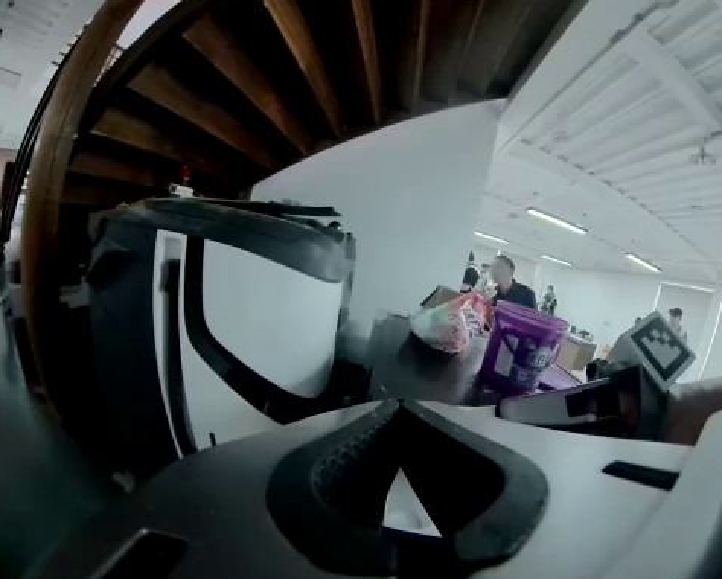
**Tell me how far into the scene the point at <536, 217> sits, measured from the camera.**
134.0 in

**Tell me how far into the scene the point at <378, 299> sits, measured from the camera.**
68.4 in

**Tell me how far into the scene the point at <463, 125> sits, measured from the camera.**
54.6 in

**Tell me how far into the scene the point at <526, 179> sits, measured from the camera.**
93.1 in

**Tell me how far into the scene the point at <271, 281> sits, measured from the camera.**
16.9 in

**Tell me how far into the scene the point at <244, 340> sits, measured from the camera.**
17.2 in

